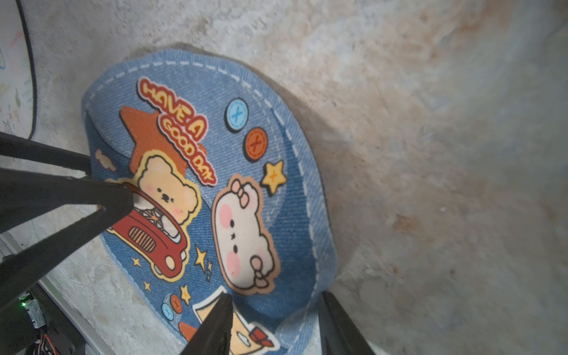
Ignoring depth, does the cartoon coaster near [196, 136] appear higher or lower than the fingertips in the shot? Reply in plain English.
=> The cartoon coaster near [196, 136] is higher in the shot.
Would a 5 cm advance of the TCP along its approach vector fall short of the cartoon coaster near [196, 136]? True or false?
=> False.
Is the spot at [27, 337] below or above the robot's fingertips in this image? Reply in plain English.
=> In the image, the spot at [27, 337] is below the robot's fingertips.
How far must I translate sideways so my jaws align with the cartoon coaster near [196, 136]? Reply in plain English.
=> In the left-right direction, the cartoon coaster near [196, 136] is displaced from the claw by 4.2 cm to the left.
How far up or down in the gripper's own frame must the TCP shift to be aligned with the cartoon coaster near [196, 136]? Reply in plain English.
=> The gripper's vertical error to the cartoon coaster near [196, 136], expressed in its own frame, is 6.3 cm up.
